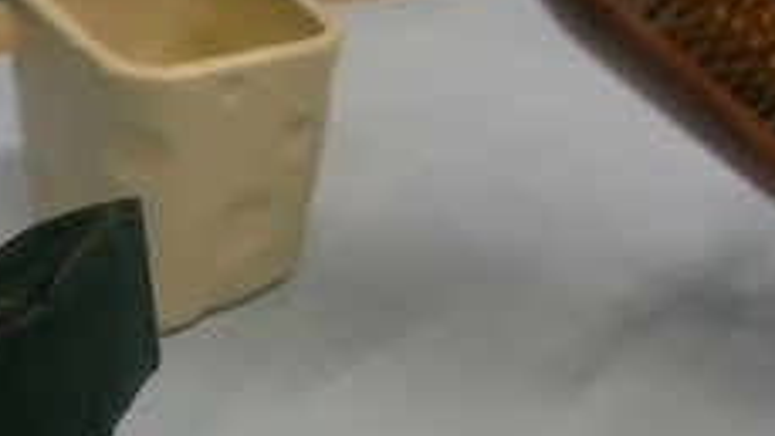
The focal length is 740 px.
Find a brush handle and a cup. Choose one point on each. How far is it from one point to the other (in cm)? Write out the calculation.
Brush handle: at (759, 153), depth ≈ 21.8 cm
Cup: at (126, 116), depth ≈ 20.3 cm
Difference in the image plane ≈ 18.2 cm
Depth difference = 21.8 − 20.3 = 1.5 cm
Straight-line distance = √(difference in the image plane² + depth difference²) = √(18.2² + 1.5²) = 18.3 cm
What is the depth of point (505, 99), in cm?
46.5
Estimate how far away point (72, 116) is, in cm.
21.6
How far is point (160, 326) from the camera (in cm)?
25.9
